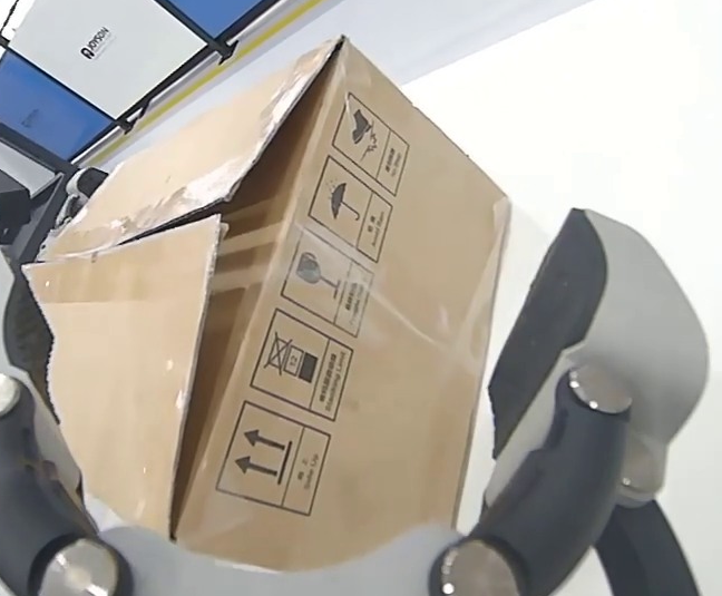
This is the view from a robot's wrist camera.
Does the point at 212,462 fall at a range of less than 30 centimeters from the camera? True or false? True.
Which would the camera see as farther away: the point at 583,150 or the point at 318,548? The point at 583,150.
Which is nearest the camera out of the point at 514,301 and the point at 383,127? The point at 383,127.
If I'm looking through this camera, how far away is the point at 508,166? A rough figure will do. 38 centimeters.
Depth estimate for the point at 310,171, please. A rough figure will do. 24 centimeters.
